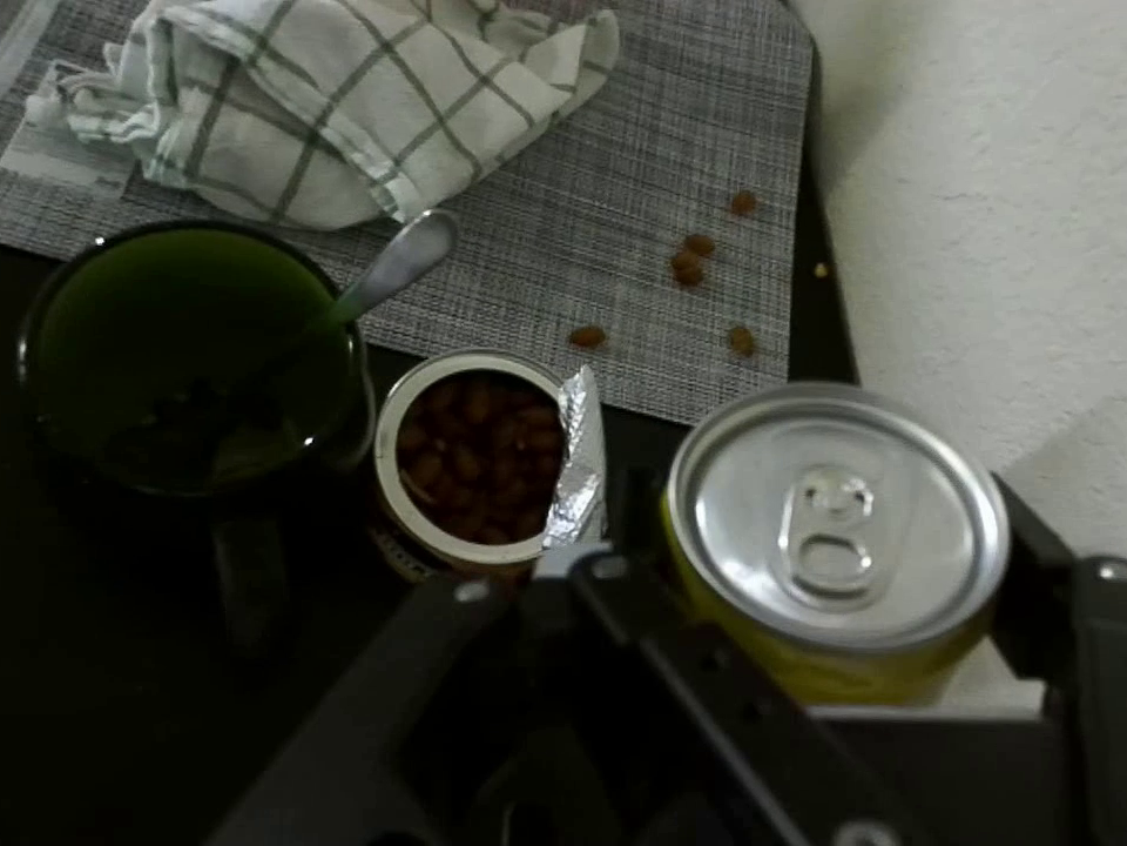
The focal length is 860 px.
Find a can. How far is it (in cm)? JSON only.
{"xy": [835, 518], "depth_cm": 14.7}
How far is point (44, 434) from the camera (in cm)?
22.9
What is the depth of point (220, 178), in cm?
35.8
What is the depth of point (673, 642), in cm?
9.8
